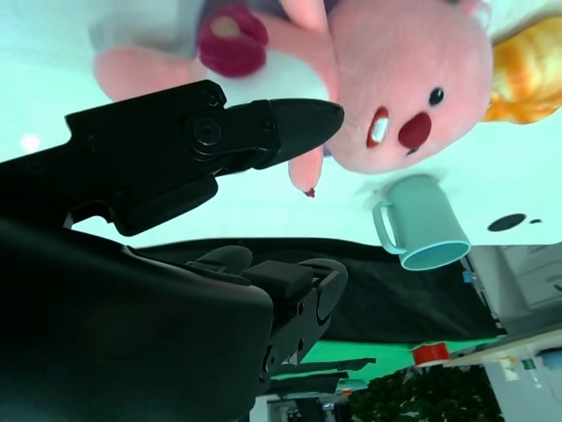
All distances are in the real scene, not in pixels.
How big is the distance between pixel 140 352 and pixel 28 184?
0.037 meters

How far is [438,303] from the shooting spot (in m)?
0.898

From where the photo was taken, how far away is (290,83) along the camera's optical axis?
0.565ft

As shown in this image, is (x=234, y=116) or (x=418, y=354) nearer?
(x=234, y=116)

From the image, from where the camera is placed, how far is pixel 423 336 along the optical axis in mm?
858

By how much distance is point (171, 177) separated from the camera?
8.2 cm

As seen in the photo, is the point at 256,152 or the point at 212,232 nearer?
the point at 256,152

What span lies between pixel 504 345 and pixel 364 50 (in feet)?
7.613

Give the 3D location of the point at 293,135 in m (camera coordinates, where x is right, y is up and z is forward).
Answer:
(0.003, 0.024, 0.108)

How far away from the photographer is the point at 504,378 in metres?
2.300

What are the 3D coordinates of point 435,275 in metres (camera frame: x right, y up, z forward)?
(0.408, -0.166, 0.922)

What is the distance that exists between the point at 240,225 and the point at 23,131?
0.841 feet

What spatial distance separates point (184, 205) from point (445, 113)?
0.550 feet

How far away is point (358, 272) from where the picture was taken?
0.859 meters

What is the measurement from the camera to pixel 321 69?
0.176 metres

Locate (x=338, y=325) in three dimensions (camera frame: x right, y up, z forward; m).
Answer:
(0.127, -0.258, 0.797)

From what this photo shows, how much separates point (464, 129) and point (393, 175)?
0.206 metres

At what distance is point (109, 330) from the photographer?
0.056 meters

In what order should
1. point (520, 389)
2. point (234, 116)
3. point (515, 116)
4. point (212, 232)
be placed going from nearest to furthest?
point (234, 116) < point (515, 116) < point (212, 232) < point (520, 389)

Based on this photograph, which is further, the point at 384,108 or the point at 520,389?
the point at 520,389

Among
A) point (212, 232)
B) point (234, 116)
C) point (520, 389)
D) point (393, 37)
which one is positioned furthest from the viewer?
point (520, 389)

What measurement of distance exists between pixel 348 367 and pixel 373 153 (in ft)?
3.127

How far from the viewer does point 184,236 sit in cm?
47.4
